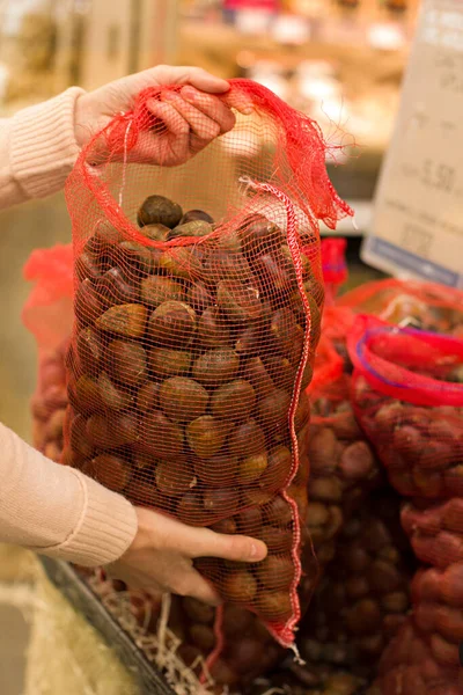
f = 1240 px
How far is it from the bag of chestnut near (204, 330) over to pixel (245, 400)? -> Approximately 5.9 cm
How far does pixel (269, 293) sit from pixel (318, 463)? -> Approximately 21.0 cm
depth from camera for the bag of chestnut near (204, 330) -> Approximately 89.2 cm
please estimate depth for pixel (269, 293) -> Approximately 90.4 cm
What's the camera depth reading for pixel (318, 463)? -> Approximately 105.5 cm
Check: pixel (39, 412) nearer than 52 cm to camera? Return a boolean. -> False
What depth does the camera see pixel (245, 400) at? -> Approximately 90.2 cm
